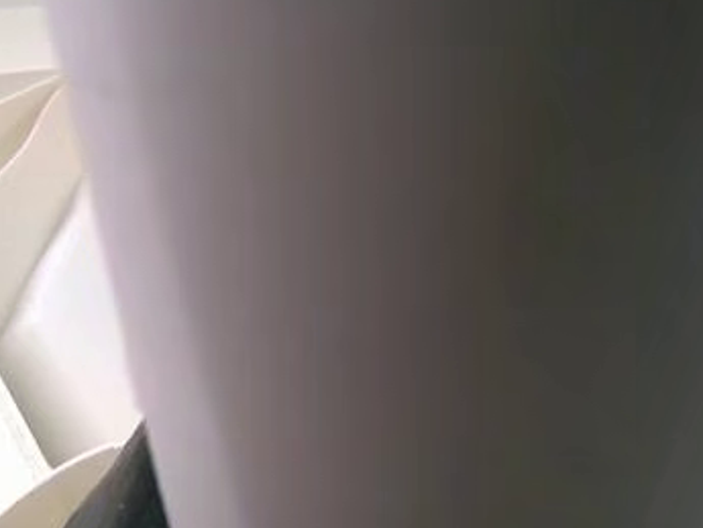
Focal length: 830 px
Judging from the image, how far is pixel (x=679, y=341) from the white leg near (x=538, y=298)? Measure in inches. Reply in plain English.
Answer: As the crow flies, pixel (x=679, y=341) to the white leg near (x=538, y=298) is 0.4 in.
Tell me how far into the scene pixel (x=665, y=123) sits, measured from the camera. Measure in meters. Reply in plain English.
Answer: Pixel (x=665, y=123) appears at a camera distance of 0.044 m.
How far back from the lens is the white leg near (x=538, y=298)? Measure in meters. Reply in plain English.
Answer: The z-distance from the camera to the white leg near (x=538, y=298) is 0.049 m.
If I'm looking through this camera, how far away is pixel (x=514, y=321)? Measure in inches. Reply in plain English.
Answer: Pixel (x=514, y=321) has a depth from the camera of 2.0 in.
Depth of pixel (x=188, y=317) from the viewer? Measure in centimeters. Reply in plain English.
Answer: From where the picture was taken, pixel (x=188, y=317) is about 5.7 cm away.
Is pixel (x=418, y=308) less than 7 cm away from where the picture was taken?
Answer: Yes.
